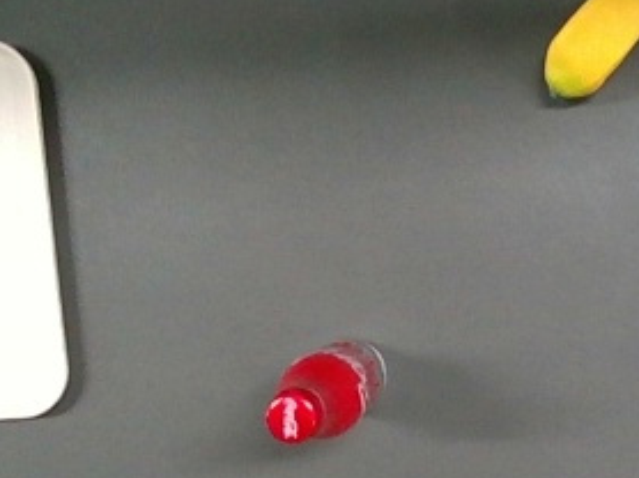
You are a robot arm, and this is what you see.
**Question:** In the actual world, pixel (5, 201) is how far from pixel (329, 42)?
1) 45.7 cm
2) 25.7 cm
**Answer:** 2

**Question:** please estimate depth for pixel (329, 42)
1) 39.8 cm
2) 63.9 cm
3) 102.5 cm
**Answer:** 2

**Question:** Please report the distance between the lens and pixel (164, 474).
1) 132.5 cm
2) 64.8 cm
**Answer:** 2

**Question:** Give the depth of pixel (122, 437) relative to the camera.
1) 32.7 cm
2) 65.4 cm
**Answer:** 2

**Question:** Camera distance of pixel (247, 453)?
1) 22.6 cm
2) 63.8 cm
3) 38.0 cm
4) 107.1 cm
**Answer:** 2

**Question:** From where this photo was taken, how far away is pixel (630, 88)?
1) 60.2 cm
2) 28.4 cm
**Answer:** 1

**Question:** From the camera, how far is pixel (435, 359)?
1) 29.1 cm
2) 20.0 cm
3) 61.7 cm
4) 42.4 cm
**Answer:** 3

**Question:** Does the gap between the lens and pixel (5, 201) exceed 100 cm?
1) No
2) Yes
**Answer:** 1

